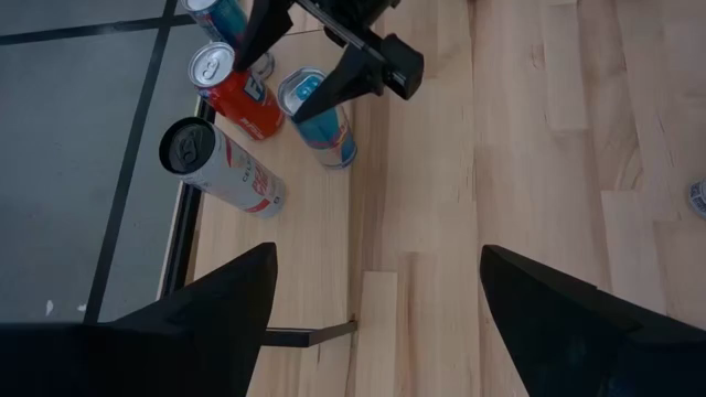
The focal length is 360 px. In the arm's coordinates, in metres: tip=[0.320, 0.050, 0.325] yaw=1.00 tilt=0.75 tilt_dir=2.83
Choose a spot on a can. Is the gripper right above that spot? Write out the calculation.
Can: at (214, 165)
Going straight down, the gripper lands at: (433, 320)
Error right in the picture ≈ -0.169 m
Error up in the picture ≈ 0.120 m
Picture right, in the arm's axes = (cos(yaw), sin(yaw)) = (cos(1.00), sin(1.00)) = (0.540, 0.841)
Picture up, in the arm's axes = (-sin(yaw), cos(yaw)) = (-0.841, 0.540)
Move = error right × picture right + error up × picture up = -0.169 × (0.540, 0.841) + 0.120 × (-0.841, 0.540) = (-0.192, -0.077) m
New position = tip + move = (0.320, 0.050) + (-0.192, -0.077) = (0.128, -0.027) m
Length of the move = √((-0.192)² + (-0.077)²) = 0.207 m
Lined up (within 0.02 m)? 0.207 ≥ 0.02, so no
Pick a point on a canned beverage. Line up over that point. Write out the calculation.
Canned beverage: at (236, 93)
Going straight down, the gripper lands at: (433, 320)
Error right in the picture ≈ -0.183 m
Error up in the picture ≈ 0.227 m
Picture right, in the arm's axes = (cos(yaw), sin(yaw)) = (cos(1.00), sin(1.00)) = (0.540, 0.841)
Picture up, in the arm's axes = (-sin(yaw), cos(yaw)) = (-0.841, 0.540)
Move = error right × picture right + error up × picture up = -0.183 × (0.540, 0.841) + 0.227 × (-0.841, 0.540) = (-0.290, -0.031) m
New position = tip + move = (0.320, 0.050) + (-0.290, -0.031) = (0.030, 0.019) m
Length of the move = √((-0.290)² + (-0.031)²) = 0.292 m
Lined up before moving (within 0.02 m)? 0.292 ≥ 0.02, so no
